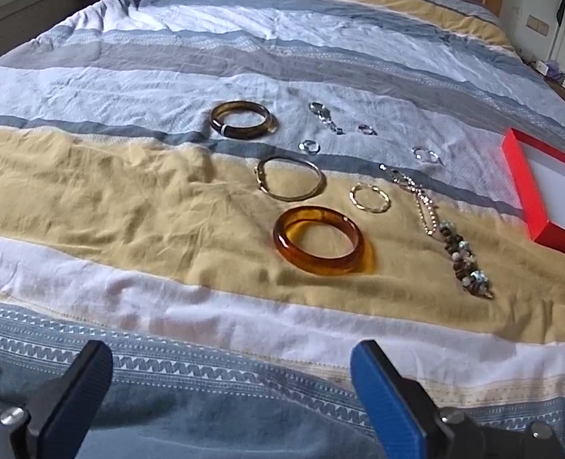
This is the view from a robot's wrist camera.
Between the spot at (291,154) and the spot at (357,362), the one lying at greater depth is the spot at (291,154).
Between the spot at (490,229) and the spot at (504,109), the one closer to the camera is the spot at (490,229).
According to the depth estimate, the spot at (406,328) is 24.4cm from the camera.
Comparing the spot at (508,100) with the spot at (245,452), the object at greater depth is the spot at (508,100).
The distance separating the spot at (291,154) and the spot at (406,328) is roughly 21.9cm.
